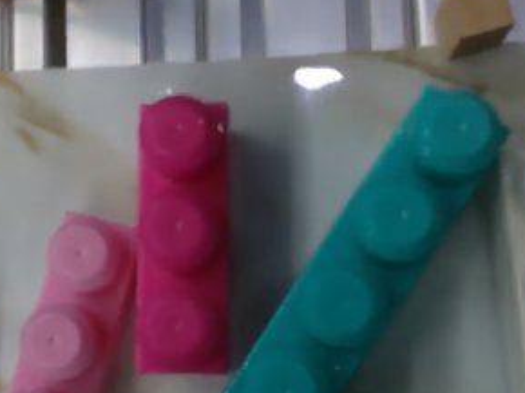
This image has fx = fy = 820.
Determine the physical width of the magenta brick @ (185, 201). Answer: 3.1 centimeters
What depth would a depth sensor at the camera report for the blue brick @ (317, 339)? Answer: 25.6 centimeters
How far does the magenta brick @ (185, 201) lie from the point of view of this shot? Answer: 25.8 centimeters
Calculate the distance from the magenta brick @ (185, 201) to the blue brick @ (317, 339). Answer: 6.0 centimeters
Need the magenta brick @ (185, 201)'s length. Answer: 8.8 centimeters
